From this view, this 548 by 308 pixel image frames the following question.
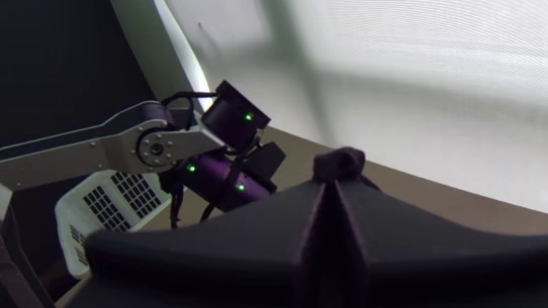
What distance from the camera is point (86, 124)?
1.51m

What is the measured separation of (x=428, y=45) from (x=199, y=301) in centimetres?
56.8

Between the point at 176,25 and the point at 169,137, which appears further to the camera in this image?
the point at 176,25

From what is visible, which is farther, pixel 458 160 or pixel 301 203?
pixel 458 160

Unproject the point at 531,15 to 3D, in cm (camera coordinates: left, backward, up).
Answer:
(-34.2, -34.4, 17.6)

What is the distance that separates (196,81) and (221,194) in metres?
0.91

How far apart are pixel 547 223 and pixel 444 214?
0.18 meters

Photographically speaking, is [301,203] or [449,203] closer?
[301,203]

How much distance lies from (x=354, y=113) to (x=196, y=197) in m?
0.41

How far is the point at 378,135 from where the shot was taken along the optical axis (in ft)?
2.45

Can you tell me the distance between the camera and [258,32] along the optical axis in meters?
0.80

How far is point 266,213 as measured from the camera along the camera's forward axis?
0.07m

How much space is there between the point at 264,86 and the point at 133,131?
2.024 ft

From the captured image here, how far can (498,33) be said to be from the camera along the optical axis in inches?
15.78

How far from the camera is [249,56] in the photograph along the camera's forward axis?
89.2 centimetres

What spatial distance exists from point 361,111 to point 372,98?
5.7 cm

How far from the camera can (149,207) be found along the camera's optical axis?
1.20 metres

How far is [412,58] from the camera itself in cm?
54.8

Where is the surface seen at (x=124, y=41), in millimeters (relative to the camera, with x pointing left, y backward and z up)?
(736, -1505, 501)

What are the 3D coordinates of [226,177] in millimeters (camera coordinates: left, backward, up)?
(54, -394, -27)

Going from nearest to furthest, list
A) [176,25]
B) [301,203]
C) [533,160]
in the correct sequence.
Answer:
[301,203], [533,160], [176,25]

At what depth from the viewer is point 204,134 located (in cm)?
37.3

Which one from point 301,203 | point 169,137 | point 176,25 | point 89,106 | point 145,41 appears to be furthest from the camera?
point 89,106
